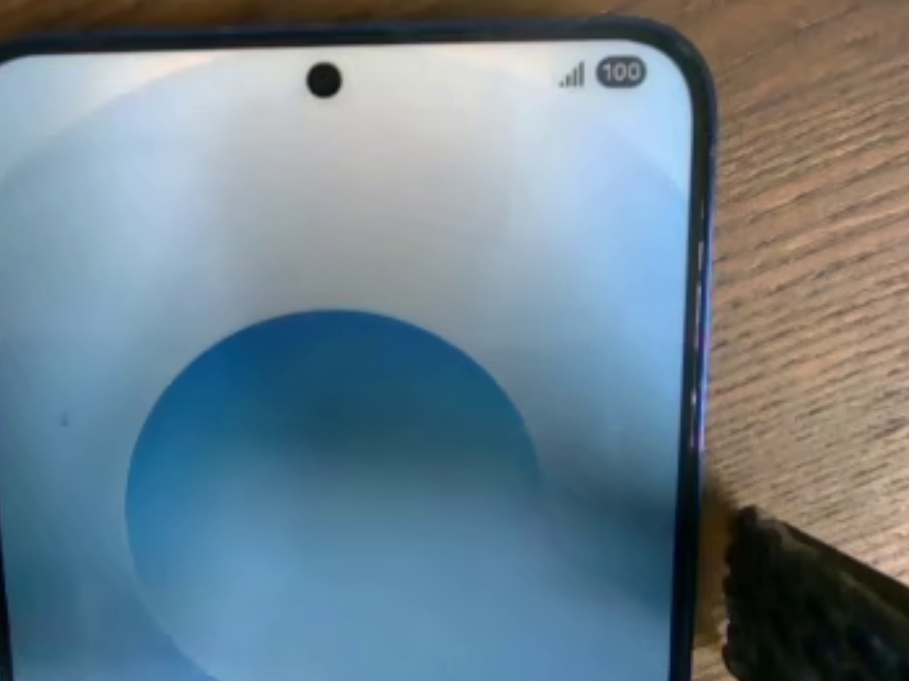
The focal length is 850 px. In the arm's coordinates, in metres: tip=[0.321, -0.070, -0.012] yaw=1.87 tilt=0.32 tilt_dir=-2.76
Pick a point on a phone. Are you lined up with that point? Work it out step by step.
Phone: at (333, 248)
Where the gripper would land: (331, 570)
Gap right in the image ≈ 0.000 m
Gap up in the image ≈ 0.037 m
Image right, in the arm's axes = (cos(yaw), sin(yaw)) = (cos(1.87), sin(1.87)) = (-0.295, 0.956)
Image up, in the arm's axes = (-sin(yaw), cos(yaw)) = (-0.956, -0.295)
Move = gap right * image right + gap up * image up = 0.000 * (-0.295, 0.956) + 0.037 * (-0.956, -0.295) = (-0.035, -0.011) m
Target = tip + move = (0.321, -0.070) + (-0.035, -0.011) = (0.286, -0.081) m
Length of the move = sqrt((-0.035)^2 + (-0.011)^2) = 0.037 m
Lined up (within 0.02 m)? 0.037 >= 0.02, so no
